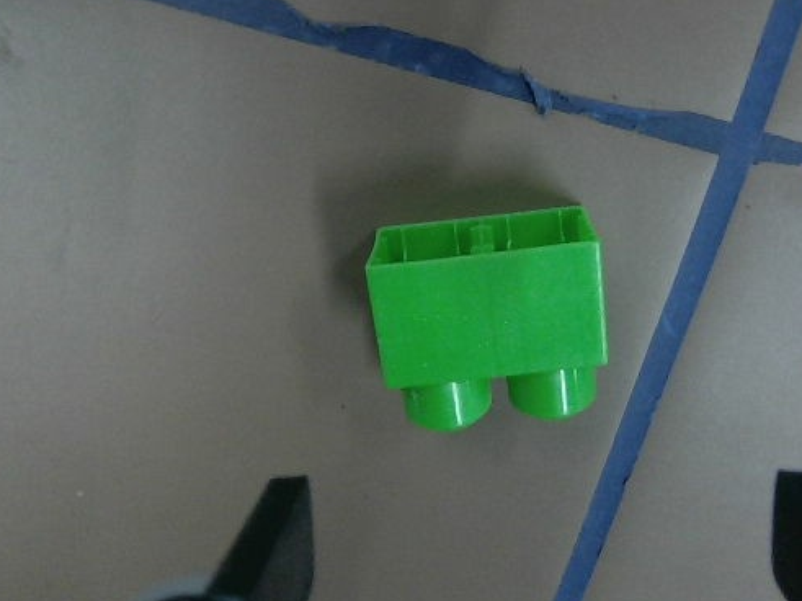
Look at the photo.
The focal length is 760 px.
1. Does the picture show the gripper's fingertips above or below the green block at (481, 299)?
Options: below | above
below
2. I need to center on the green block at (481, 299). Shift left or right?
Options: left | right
left
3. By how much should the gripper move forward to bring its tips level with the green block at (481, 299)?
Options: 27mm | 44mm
44mm
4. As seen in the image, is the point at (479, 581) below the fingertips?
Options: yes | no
yes
